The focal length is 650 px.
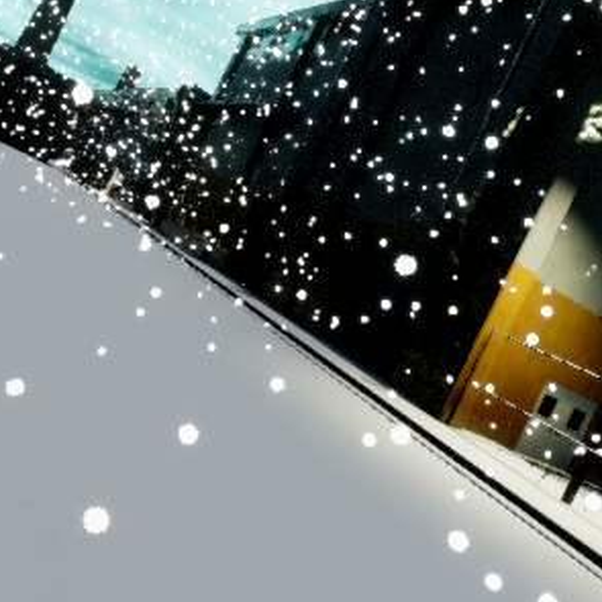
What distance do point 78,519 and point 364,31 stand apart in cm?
2654

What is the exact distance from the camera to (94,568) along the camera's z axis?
4.56 meters

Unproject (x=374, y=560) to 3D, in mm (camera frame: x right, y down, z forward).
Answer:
(733, 2674, 7428)

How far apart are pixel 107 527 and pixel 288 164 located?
2908cm

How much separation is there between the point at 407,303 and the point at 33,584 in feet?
64.8

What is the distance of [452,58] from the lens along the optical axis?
25.3 metres

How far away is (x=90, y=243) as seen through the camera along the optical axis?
68.9 feet

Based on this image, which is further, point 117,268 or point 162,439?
point 117,268

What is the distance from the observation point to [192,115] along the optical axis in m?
48.4

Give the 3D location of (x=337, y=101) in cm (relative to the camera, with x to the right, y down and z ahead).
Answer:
(152, -878, 2761)

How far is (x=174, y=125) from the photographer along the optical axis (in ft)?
158

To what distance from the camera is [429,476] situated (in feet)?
42.5

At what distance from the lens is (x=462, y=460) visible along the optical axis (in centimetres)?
1539

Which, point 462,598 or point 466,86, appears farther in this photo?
point 466,86

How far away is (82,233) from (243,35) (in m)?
27.2

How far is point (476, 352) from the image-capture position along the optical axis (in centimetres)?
1921

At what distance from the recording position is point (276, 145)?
34.7 metres

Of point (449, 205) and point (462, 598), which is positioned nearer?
point (462, 598)

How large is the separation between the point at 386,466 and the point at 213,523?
6.26 meters

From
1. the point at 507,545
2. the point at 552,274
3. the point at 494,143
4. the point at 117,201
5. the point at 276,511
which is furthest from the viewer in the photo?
the point at 117,201

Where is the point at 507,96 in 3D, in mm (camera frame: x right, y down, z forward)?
(6026, -6138, 19245)

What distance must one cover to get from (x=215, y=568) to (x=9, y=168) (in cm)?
3520

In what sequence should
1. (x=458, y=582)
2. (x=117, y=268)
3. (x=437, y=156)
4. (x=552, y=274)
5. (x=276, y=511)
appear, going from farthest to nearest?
1. (x=437, y=156)
2. (x=552, y=274)
3. (x=117, y=268)
4. (x=458, y=582)
5. (x=276, y=511)
